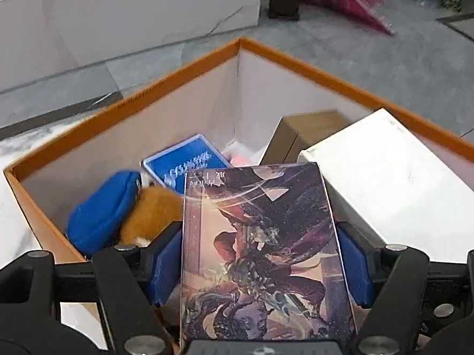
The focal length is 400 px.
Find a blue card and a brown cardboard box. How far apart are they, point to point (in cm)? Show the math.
Blue card: at (170, 165), depth: about 23.3 cm
Brown cardboard box: at (298, 131), depth: about 25.6 cm
Gap in the image plane: about 8.0 cm
Depth gap = 25.6 - 23.3 = 2.3 cm
Distance = sqrt(gap in the image plane^2 + depth gap^2) = sqrt(8.0^2 + 2.3^2) = 8.3 cm
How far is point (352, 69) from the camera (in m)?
1.36
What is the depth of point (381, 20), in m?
1.61
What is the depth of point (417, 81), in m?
1.35
